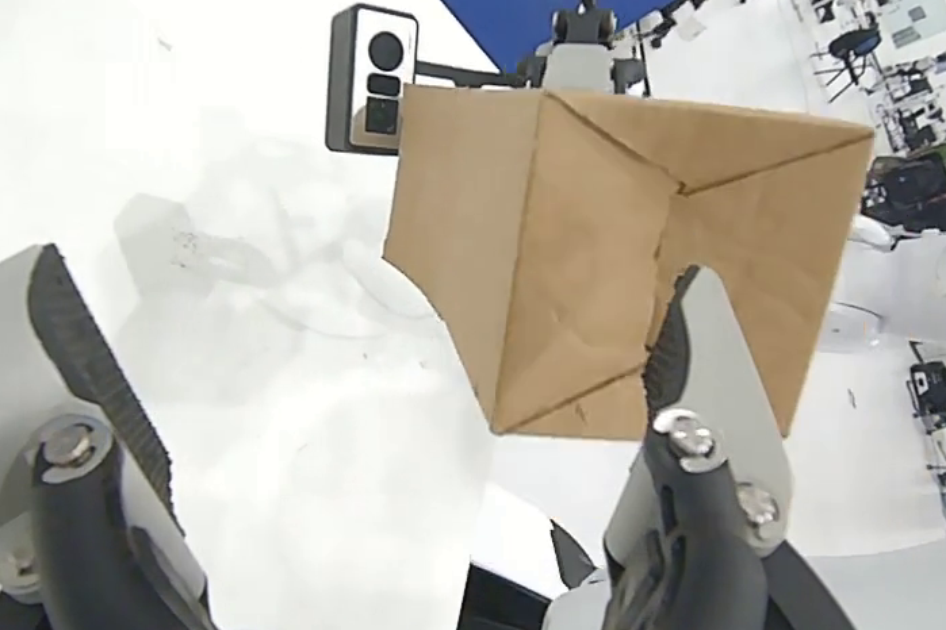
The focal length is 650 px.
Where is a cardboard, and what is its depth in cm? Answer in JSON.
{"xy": [544, 219], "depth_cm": 14.6}
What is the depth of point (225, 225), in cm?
39.6
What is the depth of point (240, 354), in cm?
37.7
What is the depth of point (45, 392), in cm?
7.7
